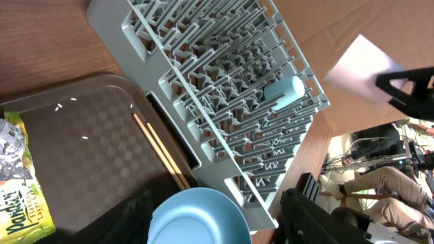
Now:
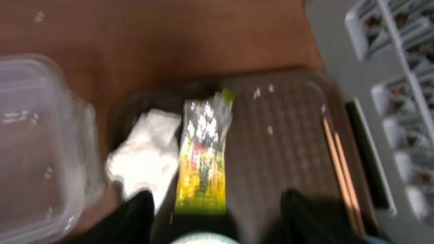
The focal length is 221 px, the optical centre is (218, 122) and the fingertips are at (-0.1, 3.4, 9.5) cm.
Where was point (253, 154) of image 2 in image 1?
[72, 164]
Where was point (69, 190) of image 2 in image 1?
out of view
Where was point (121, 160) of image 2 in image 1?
out of view
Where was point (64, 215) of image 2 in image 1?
out of view
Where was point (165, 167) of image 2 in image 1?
out of view
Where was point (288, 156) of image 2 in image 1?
[110, 154]
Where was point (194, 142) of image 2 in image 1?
out of view
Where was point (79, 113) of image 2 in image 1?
out of view
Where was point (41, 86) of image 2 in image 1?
out of view
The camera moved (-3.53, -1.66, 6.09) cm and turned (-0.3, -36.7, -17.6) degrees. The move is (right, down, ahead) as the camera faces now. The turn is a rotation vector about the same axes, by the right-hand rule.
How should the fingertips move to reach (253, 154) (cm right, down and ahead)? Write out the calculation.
In image 1: (72, 164)
Lens distortion: small
Corrected for the turn = (72, 164) rotated by (0.3, 36.7, 17.6) degrees = (224, 137)
Shift in x = 224 - 253 = -29 px
Pixels from centre = 224 - 218 = 6 px
Depth = (focal length × move right - pixels from centre × move ahead) / shift = (221 × (-3.53) - 6 × 6.09) / (-29) = (-780.13 - 36.54) / (-29) = -816.67 / (-29) = 28.2 cm
Right of the camera = (x - centre x) × depth / focal length = (253 - 218) × 28.2 / 221 = 4.5 cm
Down from the camera = (y - centre y) × depth / focal length = (154 - 122) × 28.2 / 221 = 4.1 cm
Offset = (right, down, depth) - fingertips = (4.5, 4.1, 28.2) - (-0.1, 3.4, 9.5) = (4.6, 0.7, 18.7) cm
Between the fingers? no
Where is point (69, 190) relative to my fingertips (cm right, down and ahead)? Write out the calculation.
In image 1: out of view, so can't triangulate
Depth by eye ≈ 16.3 cm
Right of the camera ≈ -11.2 cm
Down from the camera ≈ 5.1 cm
Offset = (right, down, depth) - fingertips = (-11.2, 5.1, 16.3) - (-0.1, 3.4, 9.5) = (-11.1, 1.7, 6.8) cm
Between the fingers? no
